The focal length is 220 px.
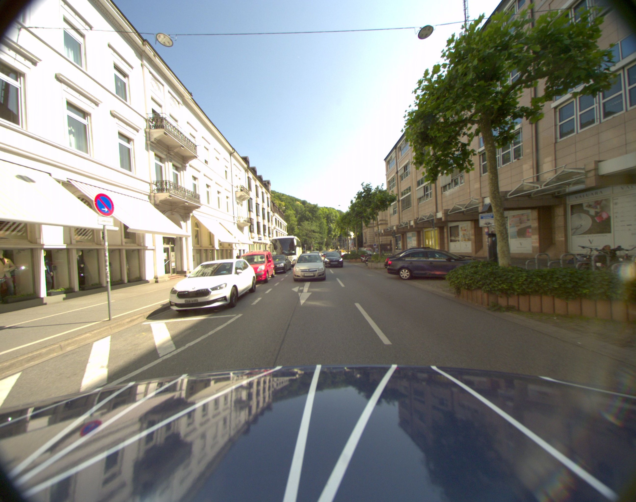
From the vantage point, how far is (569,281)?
476 centimetres

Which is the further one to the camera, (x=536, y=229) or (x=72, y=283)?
(x=536, y=229)

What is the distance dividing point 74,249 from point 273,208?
158 feet

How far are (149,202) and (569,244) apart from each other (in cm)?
2403

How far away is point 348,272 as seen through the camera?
16.6 m

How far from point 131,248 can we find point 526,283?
54.5 ft

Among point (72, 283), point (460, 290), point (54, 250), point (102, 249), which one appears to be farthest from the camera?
point (102, 249)

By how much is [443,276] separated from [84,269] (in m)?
16.6

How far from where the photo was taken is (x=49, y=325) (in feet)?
20.1

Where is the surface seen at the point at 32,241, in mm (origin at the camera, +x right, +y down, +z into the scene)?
(-10406, -437, 8107)

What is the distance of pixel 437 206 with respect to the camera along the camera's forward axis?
77.4 feet

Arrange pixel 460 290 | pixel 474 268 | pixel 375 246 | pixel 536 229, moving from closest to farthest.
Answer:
pixel 460 290 → pixel 474 268 → pixel 536 229 → pixel 375 246

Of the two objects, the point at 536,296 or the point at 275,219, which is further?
the point at 275,219

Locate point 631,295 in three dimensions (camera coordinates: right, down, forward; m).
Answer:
(5.68, 0.77, 4.06)

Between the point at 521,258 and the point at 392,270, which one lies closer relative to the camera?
the point at 392,270

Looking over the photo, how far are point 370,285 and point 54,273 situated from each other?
44.1ft

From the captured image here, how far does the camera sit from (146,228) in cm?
1059

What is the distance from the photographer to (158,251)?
46.2 ft

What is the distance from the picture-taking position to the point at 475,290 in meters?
5.91

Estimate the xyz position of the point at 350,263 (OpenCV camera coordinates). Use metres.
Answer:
(3.73, 1.23, 26.42)

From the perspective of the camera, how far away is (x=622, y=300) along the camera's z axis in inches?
161

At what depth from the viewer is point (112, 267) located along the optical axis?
11.7 meters

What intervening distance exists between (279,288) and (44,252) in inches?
355
